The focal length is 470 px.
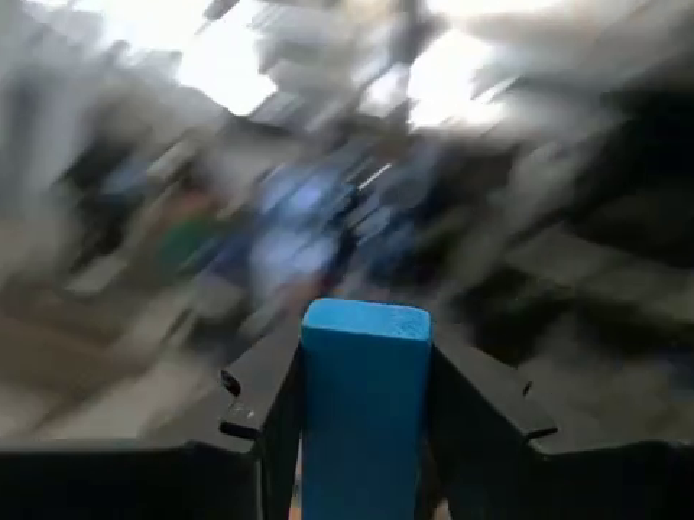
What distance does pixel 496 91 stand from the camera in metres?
3.393

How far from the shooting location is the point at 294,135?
370.5cm

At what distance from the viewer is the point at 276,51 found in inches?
146.93

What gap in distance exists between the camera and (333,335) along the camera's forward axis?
93mm

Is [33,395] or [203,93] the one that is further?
[203,93]

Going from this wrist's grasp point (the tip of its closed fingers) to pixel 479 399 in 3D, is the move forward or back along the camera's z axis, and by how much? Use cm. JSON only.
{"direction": "back", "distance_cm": 3.6}

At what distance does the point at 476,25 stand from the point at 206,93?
2.130 m

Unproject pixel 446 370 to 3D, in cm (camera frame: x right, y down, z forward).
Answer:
(1.8, 2.0, 8.7)

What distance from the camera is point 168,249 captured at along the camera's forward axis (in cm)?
374.9

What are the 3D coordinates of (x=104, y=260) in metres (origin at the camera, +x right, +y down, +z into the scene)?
(-1.985, 0.005, 3.733)

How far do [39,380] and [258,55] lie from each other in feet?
9.216

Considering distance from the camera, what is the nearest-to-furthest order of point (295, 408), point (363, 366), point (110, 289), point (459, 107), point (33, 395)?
point (295, 408) < point (363, 366) < point (33, 395) < point (459, 107) < point (110, 289)

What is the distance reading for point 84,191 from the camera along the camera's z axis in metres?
3.765

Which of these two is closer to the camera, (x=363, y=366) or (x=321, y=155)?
(x=363, y=366)

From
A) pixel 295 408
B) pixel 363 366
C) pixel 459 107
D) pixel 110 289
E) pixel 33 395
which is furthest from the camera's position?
pixel 110 289

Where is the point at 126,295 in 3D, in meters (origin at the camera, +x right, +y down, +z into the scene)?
(-1.807, 0.289, 3.740)

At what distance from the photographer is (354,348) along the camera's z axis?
0.308 feet

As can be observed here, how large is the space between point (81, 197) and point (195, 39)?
1598 mm

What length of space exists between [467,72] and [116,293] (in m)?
3.210

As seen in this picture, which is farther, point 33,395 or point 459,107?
point 459,107

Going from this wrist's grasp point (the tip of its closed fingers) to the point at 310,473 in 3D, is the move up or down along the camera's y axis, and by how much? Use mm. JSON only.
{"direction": "down", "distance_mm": 26}

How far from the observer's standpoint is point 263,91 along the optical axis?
12.249 ft

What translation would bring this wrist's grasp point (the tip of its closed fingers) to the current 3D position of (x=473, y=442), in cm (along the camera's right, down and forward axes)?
(1.6, 1.0, -3.2)

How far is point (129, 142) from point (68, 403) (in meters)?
2.257

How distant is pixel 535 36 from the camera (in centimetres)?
335.2

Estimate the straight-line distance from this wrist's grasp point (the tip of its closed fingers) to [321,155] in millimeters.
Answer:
3664
